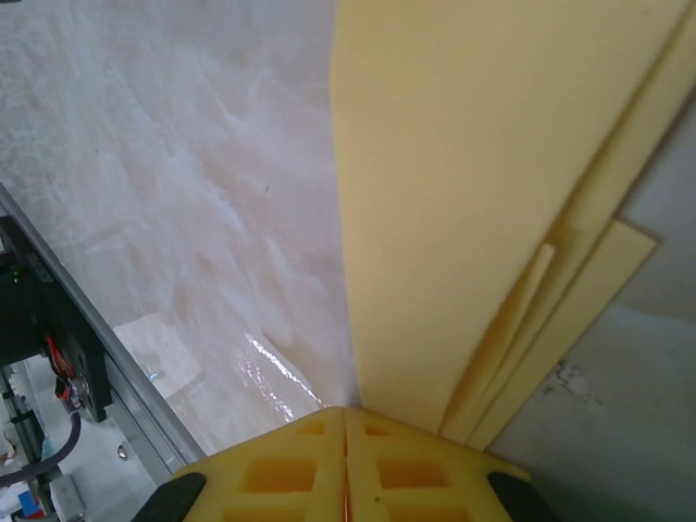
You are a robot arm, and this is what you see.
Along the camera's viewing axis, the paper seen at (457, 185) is 0.060 m out.
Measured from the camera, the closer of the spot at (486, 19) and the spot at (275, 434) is the spot at (486, 19).
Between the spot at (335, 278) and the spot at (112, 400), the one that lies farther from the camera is the spot at (112, 400).
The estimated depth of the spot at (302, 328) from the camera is 0.095 m.
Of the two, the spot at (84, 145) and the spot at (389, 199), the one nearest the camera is the spot at (389, 199).
